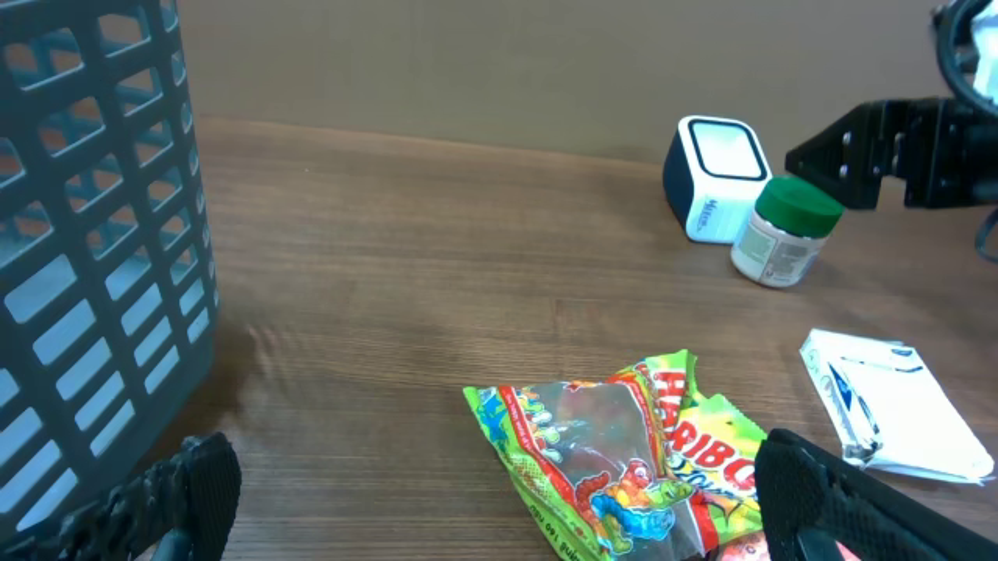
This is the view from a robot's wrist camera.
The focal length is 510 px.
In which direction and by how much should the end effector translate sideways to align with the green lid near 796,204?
That's 248 mm to the right.
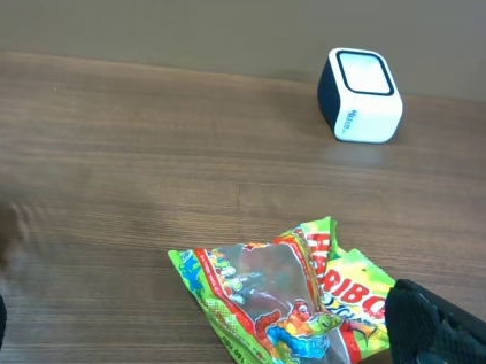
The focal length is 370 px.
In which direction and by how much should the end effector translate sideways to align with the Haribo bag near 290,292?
That's 67 mm to the right.
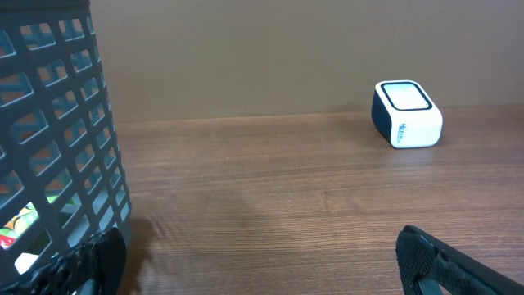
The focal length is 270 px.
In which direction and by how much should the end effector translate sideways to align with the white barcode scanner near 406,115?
That's 243 mm to the right.
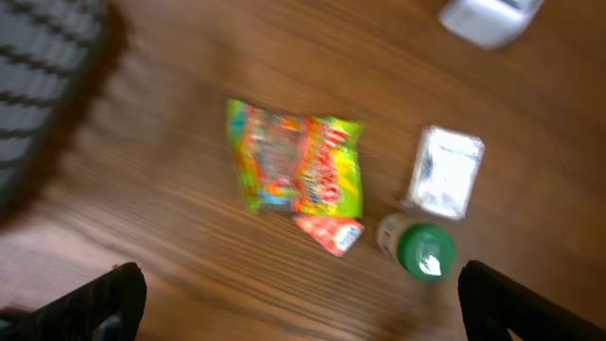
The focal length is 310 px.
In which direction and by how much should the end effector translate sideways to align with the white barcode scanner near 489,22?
That's 236 mm to the right.
